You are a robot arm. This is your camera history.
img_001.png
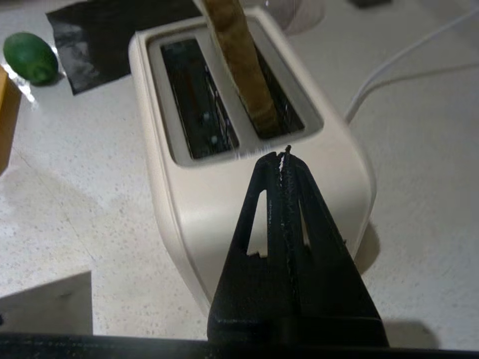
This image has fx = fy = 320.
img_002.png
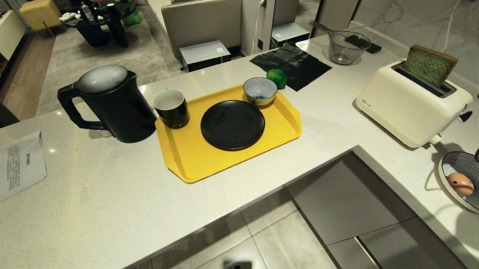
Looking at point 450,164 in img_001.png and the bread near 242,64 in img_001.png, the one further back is point 450,164 in img_001.png.
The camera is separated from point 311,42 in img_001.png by 51.4 cm.
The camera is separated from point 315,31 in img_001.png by 53.1 cm.
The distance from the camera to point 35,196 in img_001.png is 38.6 cm.
